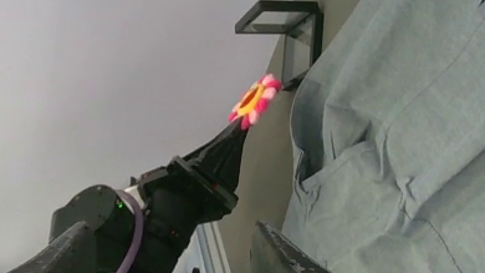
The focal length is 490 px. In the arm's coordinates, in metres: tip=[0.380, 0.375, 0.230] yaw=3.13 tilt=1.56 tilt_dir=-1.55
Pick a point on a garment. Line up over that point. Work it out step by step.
Garment: pixel (438, 116)
Spot straight below the gripper: right of the picture
Error right in the picture ≈ -0.044 m
Error up in the picture ≈ 0.150 m
Picture right, in the arm's axes = (cos(yaw), sin(yaw)) = (cos(3.13), sin(3.13)) = (-1.000, 0.012)
Picture up, in the arm's axes = (-sin(yaw), cos(yaw)) = (-0.012, -1.000)
Move = error right · picture right + error up · picture up = -0.044 · (-1.000, 0.012) + 0.150 · (-0.012, -1.000) = (0.042, -0.151) m
New position = tip + move = (0.380, 0.375) + (0.042, -0.151) = (0.422, 0.224) m
Length of the move = √(0.042² + (-0.151)²) = 0.157 m
Lined up already (within 0.02 m)? 0.157 ≥ 0.02, so no
